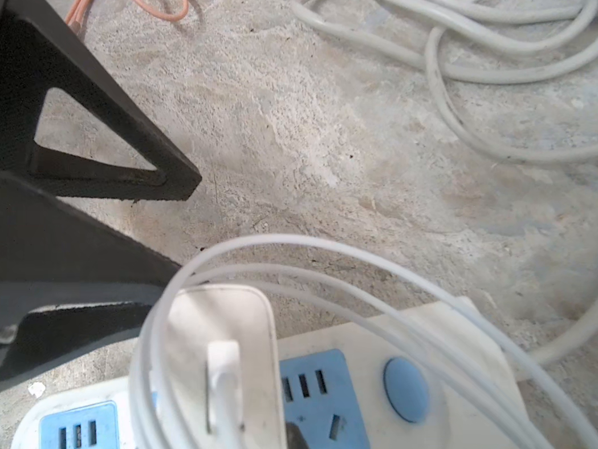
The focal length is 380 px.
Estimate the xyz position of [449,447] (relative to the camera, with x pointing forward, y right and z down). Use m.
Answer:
(0.137, 0.047, 0.068)

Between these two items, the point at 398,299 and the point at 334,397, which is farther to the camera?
the point at 398,299

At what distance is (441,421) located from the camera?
13.9cm

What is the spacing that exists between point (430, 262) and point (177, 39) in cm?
20.7

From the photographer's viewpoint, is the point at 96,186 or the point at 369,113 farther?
the point at 369,113

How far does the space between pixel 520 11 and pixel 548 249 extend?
12.8 cm

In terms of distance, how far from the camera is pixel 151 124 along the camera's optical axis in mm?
125

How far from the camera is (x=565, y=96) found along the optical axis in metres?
0.227

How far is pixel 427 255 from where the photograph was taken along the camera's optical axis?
19.4cm

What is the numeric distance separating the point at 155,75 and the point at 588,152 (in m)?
0.236

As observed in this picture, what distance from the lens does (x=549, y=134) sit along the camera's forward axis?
0.715 ft

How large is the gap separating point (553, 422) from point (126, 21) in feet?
1.049

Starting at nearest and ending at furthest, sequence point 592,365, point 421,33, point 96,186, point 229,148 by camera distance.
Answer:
point 96,186
point 592,365
point 229,148
point 421,33

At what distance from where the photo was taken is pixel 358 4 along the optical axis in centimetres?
25.9

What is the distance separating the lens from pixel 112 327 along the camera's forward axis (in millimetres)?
103

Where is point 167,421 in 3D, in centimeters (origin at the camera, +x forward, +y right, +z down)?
(7.0, -2.5, 3.5)

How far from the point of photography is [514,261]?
0.634ft

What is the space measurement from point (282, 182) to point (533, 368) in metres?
0.128

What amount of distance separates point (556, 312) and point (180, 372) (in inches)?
6.61

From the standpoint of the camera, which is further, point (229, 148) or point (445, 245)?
point (229, 148)

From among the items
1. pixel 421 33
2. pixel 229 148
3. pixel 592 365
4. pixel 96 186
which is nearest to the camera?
pixel 96 186

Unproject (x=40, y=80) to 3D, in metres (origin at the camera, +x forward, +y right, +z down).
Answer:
(0.101, -0.077, -0.040)

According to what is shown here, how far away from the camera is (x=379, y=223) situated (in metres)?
0.201
